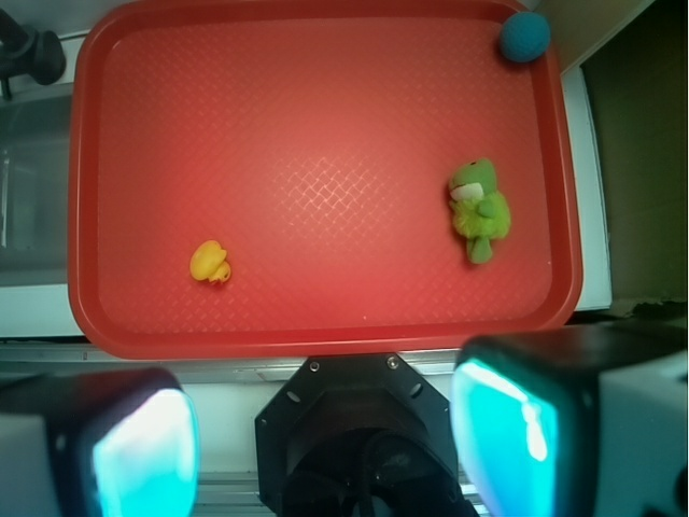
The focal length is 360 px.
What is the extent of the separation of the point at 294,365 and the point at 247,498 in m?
0.12

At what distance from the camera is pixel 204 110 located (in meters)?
0.30

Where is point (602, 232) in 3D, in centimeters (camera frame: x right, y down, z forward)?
(24.4, -2.8, 30.0)

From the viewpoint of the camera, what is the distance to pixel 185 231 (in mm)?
296

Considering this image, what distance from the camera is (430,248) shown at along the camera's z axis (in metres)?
0.29

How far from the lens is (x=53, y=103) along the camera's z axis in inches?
12.33

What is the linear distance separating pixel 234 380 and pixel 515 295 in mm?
247

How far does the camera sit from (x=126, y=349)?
0.916 ft

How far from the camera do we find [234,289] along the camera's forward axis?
0.29 metres

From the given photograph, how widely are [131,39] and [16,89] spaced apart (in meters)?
0.13

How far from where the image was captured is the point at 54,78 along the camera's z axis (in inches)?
12.18

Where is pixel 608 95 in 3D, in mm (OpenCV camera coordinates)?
(244, -146, 283)

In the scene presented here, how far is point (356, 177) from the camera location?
297 mm

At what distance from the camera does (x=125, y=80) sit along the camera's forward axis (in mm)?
302

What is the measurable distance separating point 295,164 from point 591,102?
276 millimetres

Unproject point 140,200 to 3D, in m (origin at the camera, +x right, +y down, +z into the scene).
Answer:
(-0.159, -0.053, 0.297)

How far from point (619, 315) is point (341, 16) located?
0.36 meters
